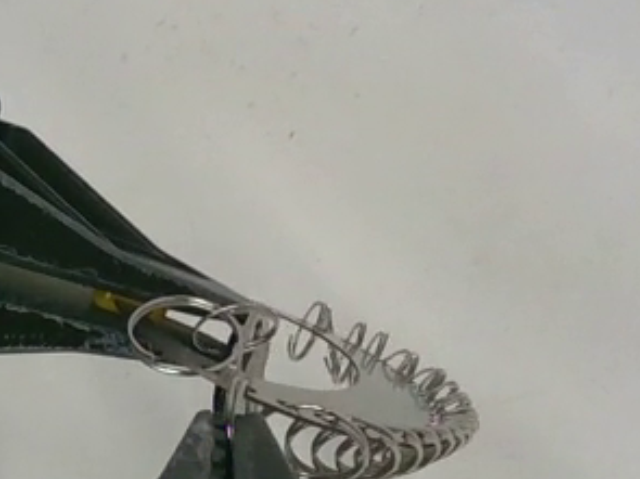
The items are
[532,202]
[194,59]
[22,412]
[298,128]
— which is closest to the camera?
[22,412]

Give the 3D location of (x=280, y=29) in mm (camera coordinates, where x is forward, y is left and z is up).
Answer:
(559, 26, 134)

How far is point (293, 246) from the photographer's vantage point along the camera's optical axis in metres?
0.468

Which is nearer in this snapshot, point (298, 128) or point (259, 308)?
point (259, 308)

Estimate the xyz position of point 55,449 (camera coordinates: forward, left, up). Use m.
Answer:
(0.406, 0.133, -0.105)

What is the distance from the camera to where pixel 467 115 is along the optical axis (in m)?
0.513

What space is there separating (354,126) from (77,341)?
361mm

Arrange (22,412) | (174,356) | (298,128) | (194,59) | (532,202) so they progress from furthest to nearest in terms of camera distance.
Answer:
(194,59), (298,128), (532,202), (22,412), (174,356)

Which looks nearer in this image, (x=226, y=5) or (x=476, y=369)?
(x=476, y=369)

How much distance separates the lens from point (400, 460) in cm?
18.3

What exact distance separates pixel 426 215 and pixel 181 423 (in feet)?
0.578

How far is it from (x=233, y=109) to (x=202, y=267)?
0.371ft

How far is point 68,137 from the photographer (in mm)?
518

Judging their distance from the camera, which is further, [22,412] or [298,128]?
[298,128]

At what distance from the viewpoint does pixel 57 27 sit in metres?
0.572

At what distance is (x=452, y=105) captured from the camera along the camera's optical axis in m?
0.519

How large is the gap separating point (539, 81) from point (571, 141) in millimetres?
48

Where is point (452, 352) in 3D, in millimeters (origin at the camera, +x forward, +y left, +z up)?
(430, -66, -57)

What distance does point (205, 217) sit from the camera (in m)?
0.481

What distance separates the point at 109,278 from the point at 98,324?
10mm

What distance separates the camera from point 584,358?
0.426 meters

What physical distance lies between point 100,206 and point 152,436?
0.239m

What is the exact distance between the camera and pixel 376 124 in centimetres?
51.3
